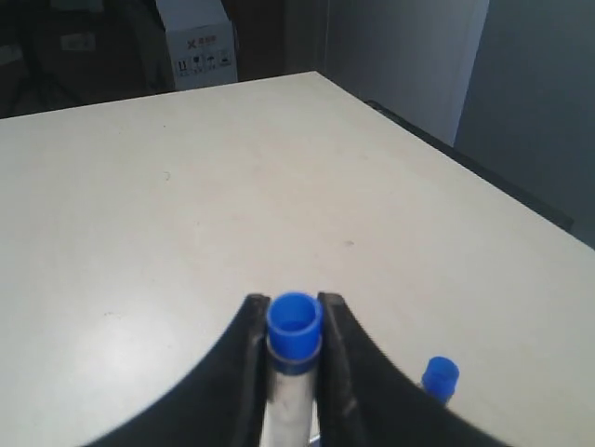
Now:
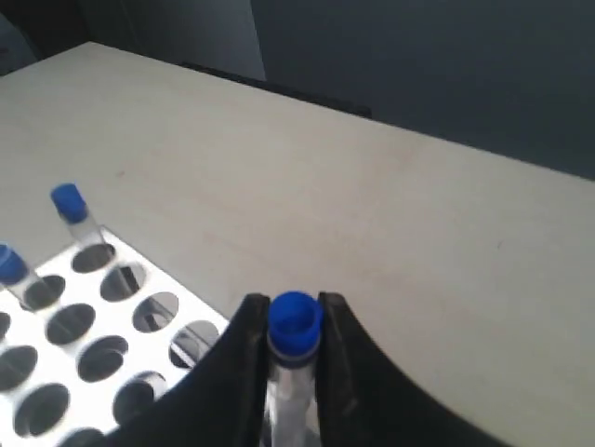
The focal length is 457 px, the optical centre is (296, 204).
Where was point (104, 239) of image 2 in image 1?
hidden
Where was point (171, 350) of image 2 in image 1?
out of view
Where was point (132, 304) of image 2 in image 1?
out of view
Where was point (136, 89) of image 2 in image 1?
[362, 144]
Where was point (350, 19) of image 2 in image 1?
[591, 124]
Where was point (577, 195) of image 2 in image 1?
out of view
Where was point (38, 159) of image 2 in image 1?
[267, 194]
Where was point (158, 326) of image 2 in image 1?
out of view
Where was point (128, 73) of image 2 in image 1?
[353, 121]
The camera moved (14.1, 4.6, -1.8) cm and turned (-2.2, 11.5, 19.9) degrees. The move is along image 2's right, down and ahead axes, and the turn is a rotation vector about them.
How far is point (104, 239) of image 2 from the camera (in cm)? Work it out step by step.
Match in image 1: hidden, so can't triangulate
Depth ≈ 23.2 cm
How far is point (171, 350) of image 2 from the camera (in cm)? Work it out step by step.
Match in image 1: out of view, so can't triangulate
Depth ≈ 18.2 cm
